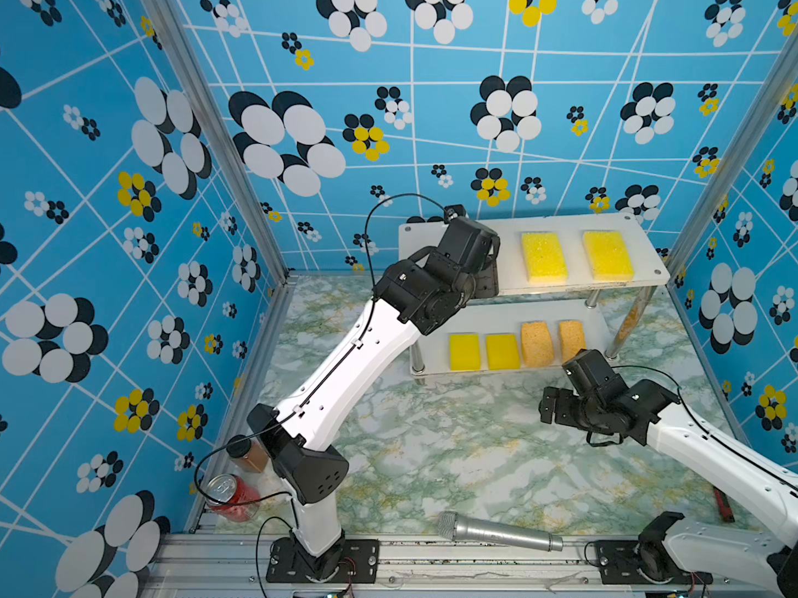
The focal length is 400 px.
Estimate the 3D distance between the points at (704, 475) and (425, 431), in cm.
56.3
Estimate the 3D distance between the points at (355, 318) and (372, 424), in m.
0.323
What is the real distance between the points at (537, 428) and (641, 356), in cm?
34.7
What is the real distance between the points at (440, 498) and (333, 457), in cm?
42.4
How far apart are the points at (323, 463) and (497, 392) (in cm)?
58.7
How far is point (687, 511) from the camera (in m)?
0.813
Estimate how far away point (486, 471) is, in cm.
86.3
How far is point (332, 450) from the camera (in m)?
0.501
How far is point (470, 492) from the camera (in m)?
0.835
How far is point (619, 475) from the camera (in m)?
0.855
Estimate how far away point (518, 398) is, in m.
0.970
